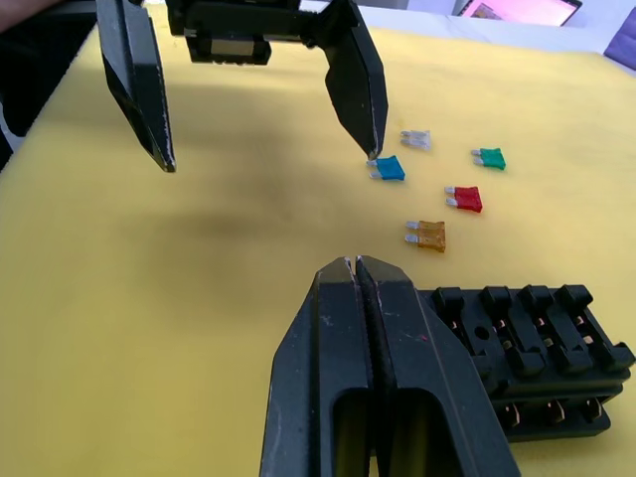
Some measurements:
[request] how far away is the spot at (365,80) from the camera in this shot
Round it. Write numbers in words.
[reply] sixteen centimetres
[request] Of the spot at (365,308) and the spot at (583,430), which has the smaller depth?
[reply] the spot at (365,308)
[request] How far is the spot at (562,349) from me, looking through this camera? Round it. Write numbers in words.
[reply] eleven centimetres
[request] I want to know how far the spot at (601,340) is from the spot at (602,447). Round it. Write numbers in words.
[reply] four centimetres
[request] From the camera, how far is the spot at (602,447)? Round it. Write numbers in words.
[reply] twelve centimetres
